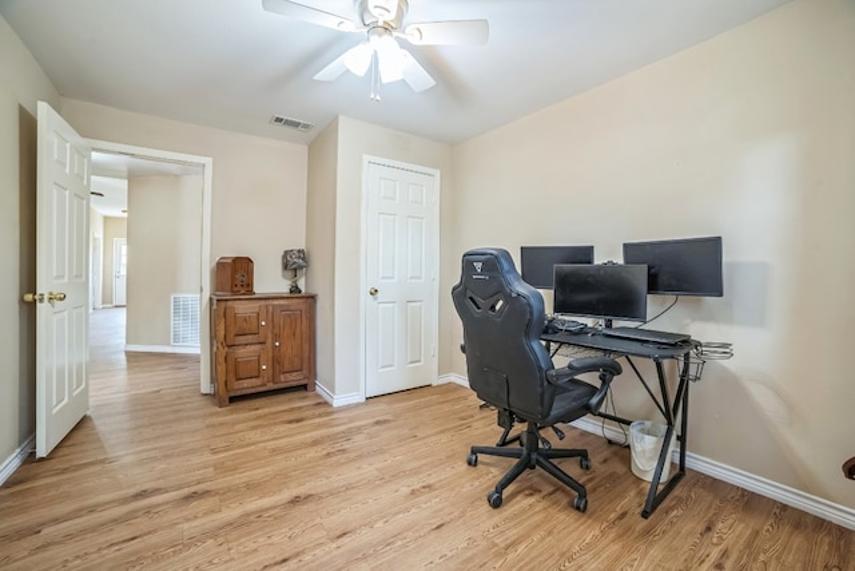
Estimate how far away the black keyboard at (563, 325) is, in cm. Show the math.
Opposite edges: (546, 322), (586, 328)
Actual size ≈ 26.2 cm
Size in pixels = sqrt((586 - 546)^2 + (328 - 322)^2) = 40 px
Focal length ≈ 360 px
Distance from the camera = focal length * actual size / size in pixels = 360 * 26.2 / 40 = 235.8 cm
